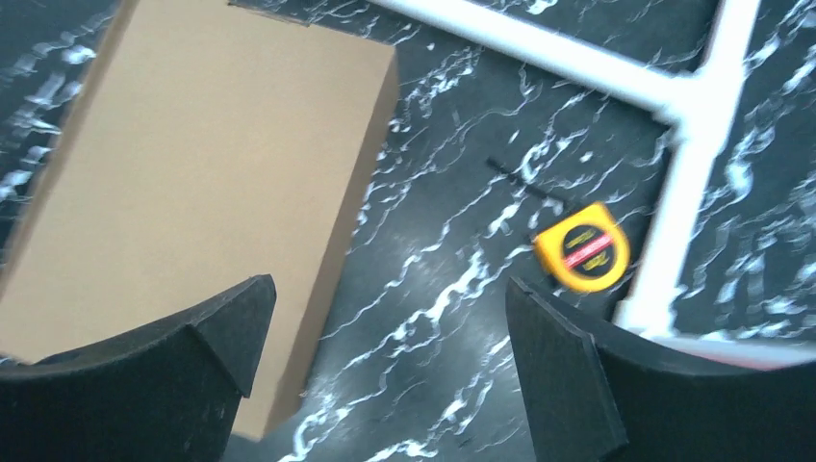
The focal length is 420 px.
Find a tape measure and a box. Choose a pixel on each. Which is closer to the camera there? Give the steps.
Tape measure: at (582, 245), depth ≈ 29.8 cm
Box: at (202, 183), depth ≈ 26.3 cm
Depths: 26.3 < 29.8
Closer to the camera: box
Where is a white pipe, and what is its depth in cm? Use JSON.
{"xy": [692, 101], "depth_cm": 31.0}
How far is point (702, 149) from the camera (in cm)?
30.3
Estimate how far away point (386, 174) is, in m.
0.328
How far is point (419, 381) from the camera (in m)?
0.302
